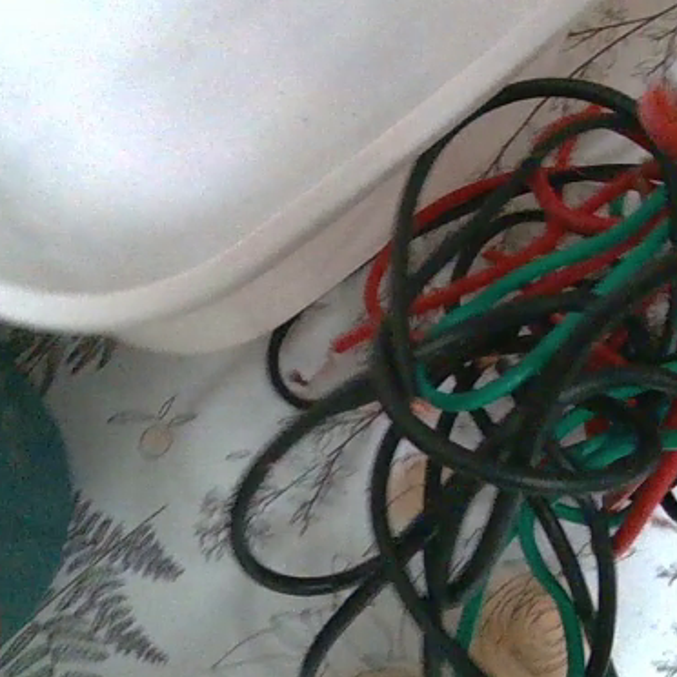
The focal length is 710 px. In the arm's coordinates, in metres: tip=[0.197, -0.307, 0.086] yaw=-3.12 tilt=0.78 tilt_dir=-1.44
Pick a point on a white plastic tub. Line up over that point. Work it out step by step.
White plastic tub: pixel (130, 119)
Going straight down, the gripper lands at: (372, 589)
Offset right in the image ≈ -0.065 m
Offset up in the image ≈ 0.127 m
Image right, in the arm's axes = (cos(yaw), sin(yaw)) = (cos(-3.12), sin(-3.12)) = (-1.000, -0.022)
Image up, in the arm's axes = (-sin(yaw), cos(yaw)) = (0.022, -1.000)
Move = offset right × image right + offset up × image up = -0.065 × (-1.000, -0.022) + 0.127 × (0.022, -1.000) = (0.068, -0.126) m
Goal = tip + move = (0.197, -0.307) + (0.068, -0.126) = (0.265, -0.433) m
Length of the move = √(0.068² + (-0.126)²) = 0.143 m
Lined up before moving (within 0.02 m)? 0.143 ≥ 0.02, so no
